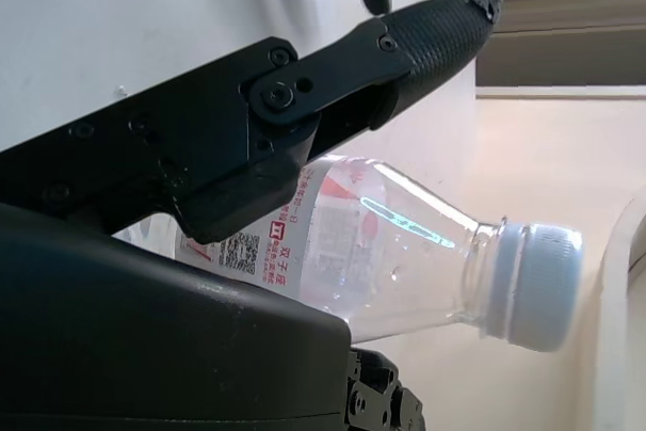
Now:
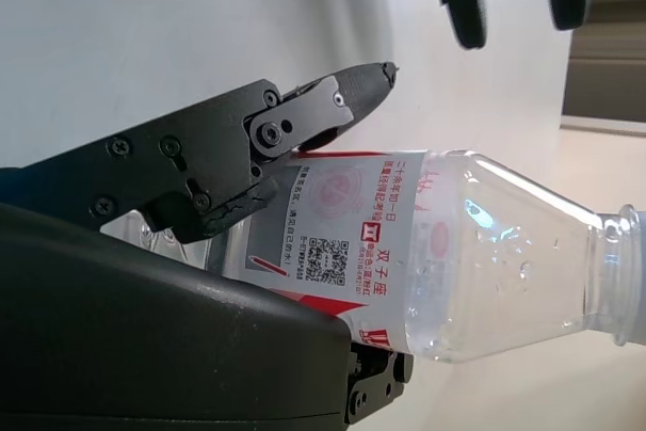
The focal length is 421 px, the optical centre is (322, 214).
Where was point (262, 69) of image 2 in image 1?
[204, 48]
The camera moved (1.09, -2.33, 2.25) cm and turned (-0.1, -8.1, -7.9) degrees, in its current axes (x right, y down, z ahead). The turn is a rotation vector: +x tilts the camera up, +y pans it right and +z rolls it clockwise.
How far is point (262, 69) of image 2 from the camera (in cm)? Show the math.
Match in image 1: (204, 48)
Lens distortion: small
Without the rotation = (204, 48) rotated by (0.1, 8.1, 7.9) degrees = (289, 41)
Parallax in y = 41 - 69 = -28 px
Pixels from centre = 41 - 214 = -173 px
Depth = (focal length · move down - pixels from centre · move ahead) / parallax = (421 · (-2.33) - (-173) · 2.25) / (-28) = (-980.93 - (-389.25)) / (-28) = -591.68 / (-28) = 21.1 cm
